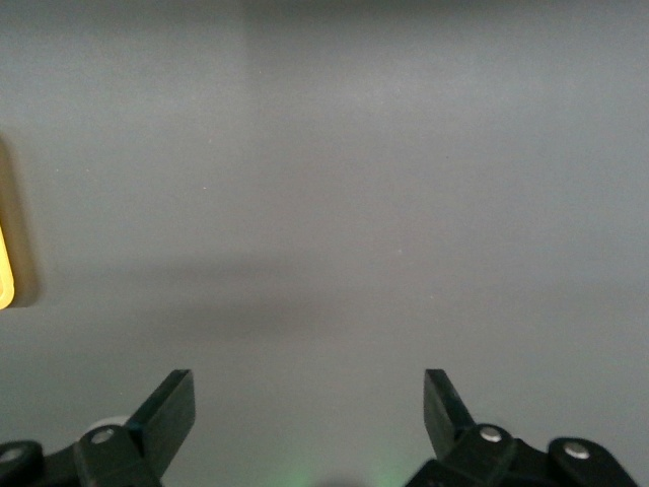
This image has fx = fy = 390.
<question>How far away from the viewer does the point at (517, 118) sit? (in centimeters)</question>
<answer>Looks like 52.9 centimeters.</answer>
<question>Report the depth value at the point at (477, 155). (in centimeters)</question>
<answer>Roughly 54.1 centimeters.</answer>
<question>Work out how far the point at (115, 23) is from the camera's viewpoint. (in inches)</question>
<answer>19.8 inches from the camera.</answer>
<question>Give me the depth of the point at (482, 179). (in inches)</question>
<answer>It's about 21.6 inches away.</answer>
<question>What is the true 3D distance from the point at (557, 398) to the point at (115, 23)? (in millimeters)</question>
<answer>About 854 millimeters.</answer>
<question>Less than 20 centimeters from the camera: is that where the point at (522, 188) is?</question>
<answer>no</answer>
